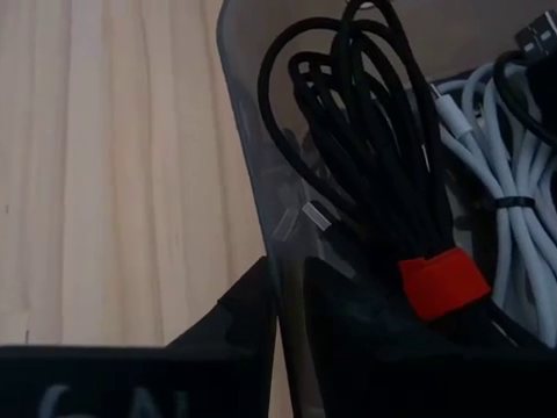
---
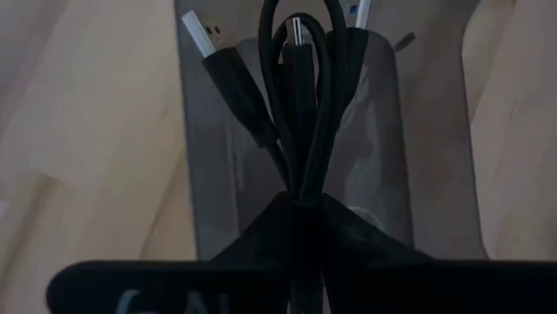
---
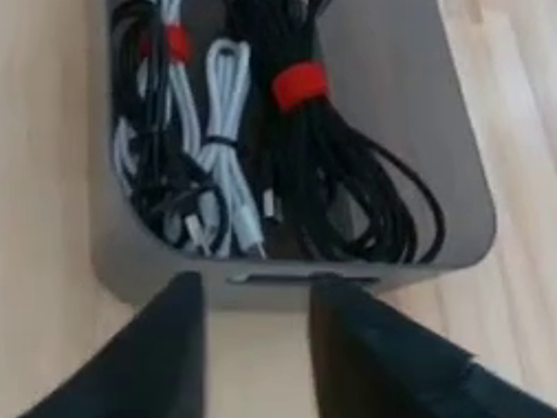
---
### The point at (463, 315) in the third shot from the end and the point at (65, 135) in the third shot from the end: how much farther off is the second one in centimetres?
~10.6 cm.

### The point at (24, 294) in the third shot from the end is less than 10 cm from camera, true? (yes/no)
No.

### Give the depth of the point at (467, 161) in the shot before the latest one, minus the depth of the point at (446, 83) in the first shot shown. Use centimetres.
5.2 cm.

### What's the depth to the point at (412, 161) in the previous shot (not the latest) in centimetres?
~20.2 cm.

